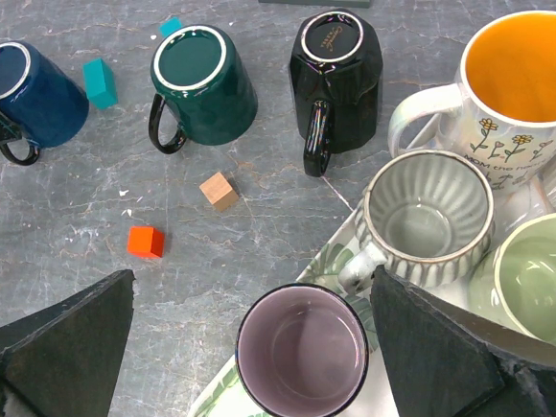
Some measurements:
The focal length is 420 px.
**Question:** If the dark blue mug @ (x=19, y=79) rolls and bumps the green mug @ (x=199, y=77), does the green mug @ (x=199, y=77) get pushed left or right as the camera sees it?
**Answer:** right

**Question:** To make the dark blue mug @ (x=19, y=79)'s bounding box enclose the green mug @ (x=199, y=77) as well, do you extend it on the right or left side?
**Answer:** right

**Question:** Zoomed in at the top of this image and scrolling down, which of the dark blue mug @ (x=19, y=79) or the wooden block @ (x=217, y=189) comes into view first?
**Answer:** the dark blue mug

